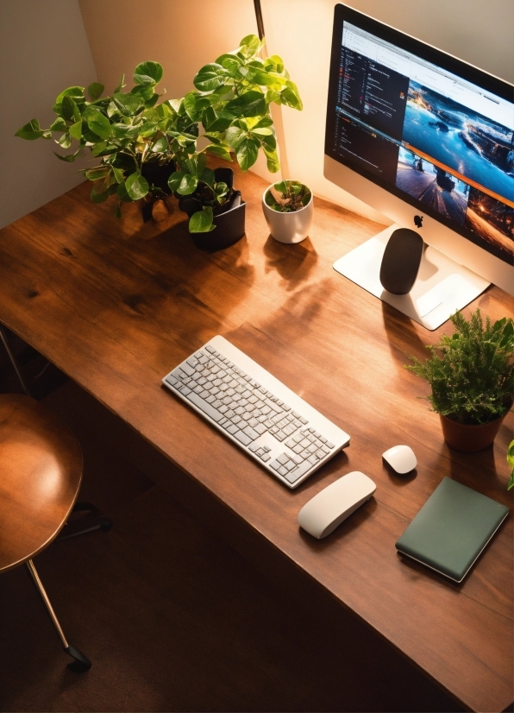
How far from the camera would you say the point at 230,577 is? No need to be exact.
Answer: about 221 cm
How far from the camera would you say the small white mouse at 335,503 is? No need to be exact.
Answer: about 160 cm
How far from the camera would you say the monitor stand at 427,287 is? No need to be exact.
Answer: about 188 cm
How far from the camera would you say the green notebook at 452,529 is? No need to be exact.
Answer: about 158 cm
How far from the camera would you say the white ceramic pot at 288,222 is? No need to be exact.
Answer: about 195 cm
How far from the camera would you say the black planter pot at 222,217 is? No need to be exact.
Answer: about 194 cm
